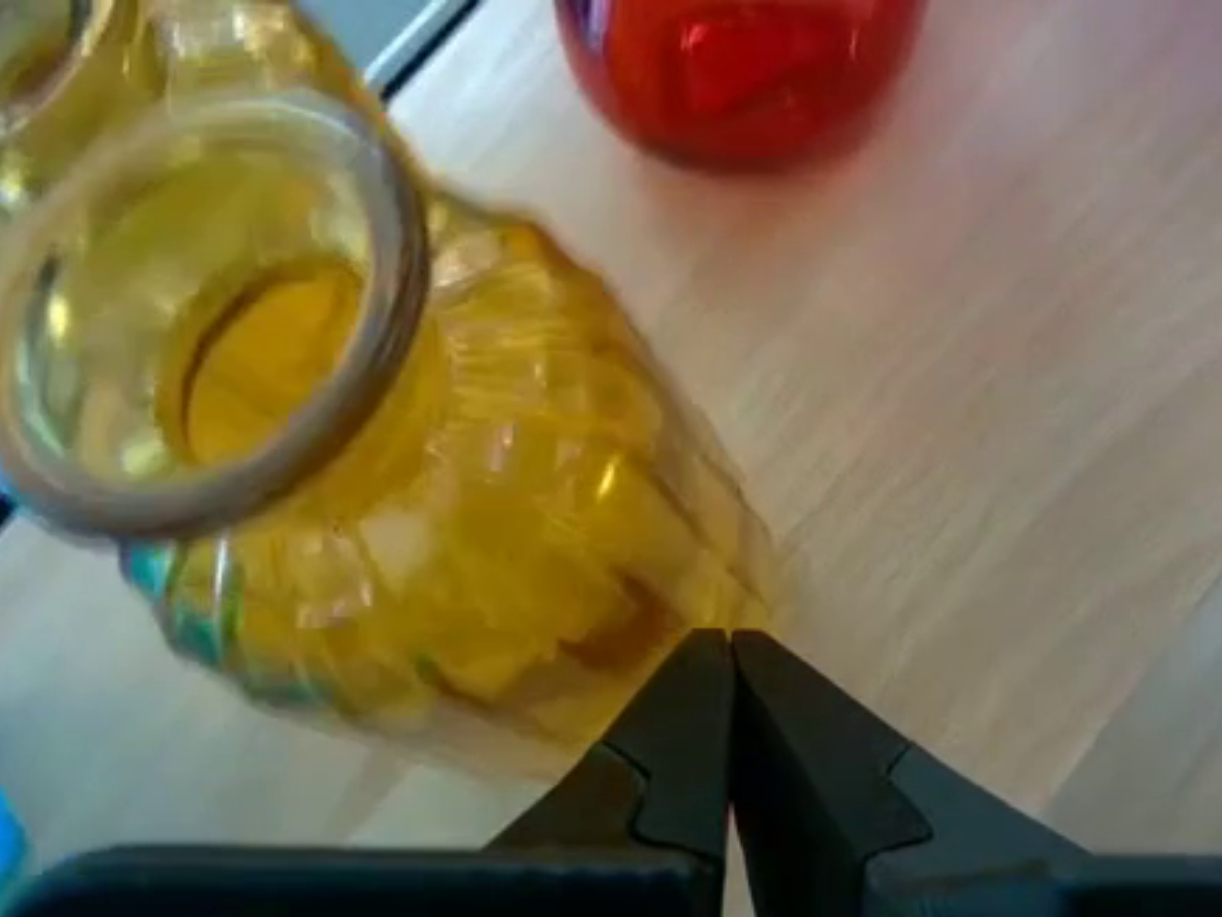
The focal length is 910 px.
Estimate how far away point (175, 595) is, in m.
0.086
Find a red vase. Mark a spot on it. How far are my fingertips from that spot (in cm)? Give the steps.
Where the fingertips would meet: pixel (737, 670), depth ≈ 11.0 cm
Red vase: pixel (738, 82), depth ≈ 15.4 cm
Forward = object depth - fingertip depth = 15.4 - 11.0 = 4.4 cm
Right of the fingertips ≈ 0.4 cm
Down from the fingertips ≈ -9.2 cm
Straight-line distance = √(forward² + right² + down²) = √(4.4² + 0.4² + (-9.2)²) = 10.2 cm
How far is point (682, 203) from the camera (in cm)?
18.6
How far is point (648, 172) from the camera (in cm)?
19.0
